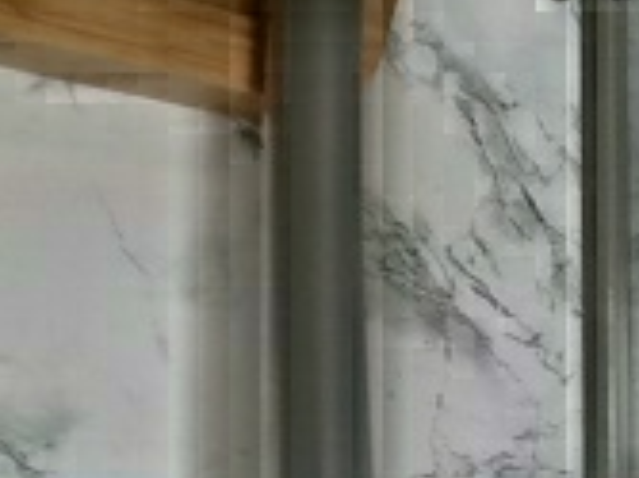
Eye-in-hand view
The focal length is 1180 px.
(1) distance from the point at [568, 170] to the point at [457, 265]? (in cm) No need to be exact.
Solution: Approximately 5 cm.
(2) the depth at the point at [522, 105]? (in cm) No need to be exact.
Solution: Approximately 30 cm.
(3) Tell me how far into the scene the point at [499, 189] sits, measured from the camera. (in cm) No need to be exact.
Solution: Approximately 29 cm.
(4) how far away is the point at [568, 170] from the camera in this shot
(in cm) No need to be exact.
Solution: Approximately 30 cm.
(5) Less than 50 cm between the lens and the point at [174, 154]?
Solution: Yes.
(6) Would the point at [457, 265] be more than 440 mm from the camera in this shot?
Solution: No.
